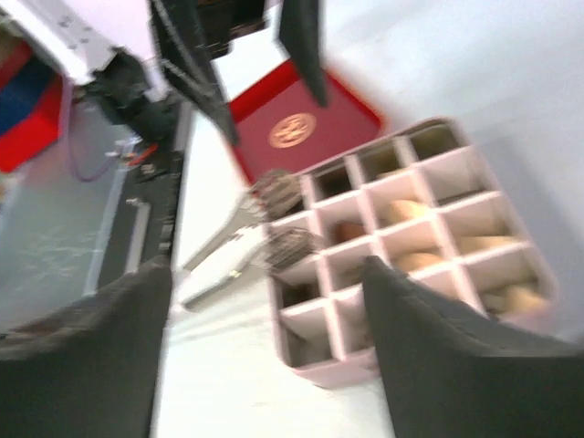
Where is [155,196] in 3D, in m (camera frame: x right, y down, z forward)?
(-0.200, -0.033, 0.563)

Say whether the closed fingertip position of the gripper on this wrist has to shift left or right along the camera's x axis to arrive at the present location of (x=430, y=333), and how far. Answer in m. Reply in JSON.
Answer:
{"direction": "right", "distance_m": 0.041}

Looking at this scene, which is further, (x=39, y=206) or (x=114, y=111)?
(x=39, y=206)

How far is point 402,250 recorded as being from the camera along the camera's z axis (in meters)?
0.324

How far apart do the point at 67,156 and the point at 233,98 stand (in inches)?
16.57

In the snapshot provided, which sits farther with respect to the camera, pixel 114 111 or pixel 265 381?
pixel 114 111

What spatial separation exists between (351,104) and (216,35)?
0.753ft

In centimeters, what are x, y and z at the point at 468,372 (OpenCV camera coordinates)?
(3.2, 2.8, 7.2)

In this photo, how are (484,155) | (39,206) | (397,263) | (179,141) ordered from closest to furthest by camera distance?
(397,263) < (484,155) < (179,141) < (39,206)

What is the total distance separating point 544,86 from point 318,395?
0.344m

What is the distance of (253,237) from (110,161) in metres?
0.395

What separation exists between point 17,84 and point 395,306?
38.00 inches

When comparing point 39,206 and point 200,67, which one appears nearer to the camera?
point 200,67

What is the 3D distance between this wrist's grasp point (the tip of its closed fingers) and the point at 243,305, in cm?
25.9

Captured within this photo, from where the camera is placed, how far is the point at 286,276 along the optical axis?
337mm

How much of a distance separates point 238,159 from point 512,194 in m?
0.316

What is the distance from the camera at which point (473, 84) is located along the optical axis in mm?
415

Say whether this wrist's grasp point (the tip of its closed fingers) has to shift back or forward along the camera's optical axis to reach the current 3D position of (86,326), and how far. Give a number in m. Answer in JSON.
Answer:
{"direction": "back", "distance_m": 0.067}

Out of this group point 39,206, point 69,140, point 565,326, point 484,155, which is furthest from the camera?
point 69,140

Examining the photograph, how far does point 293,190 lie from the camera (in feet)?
1.250

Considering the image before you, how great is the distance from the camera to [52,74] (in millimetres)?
874

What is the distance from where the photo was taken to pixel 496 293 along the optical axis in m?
0.295

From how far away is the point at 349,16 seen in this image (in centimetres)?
58.6

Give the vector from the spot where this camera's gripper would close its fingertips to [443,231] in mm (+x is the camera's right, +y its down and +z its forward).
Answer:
(118, -9, 139)

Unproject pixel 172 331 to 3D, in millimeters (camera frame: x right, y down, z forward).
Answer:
(-130, 122, 418)

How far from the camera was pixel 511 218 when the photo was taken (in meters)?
0.274

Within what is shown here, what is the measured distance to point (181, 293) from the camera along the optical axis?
0.442m
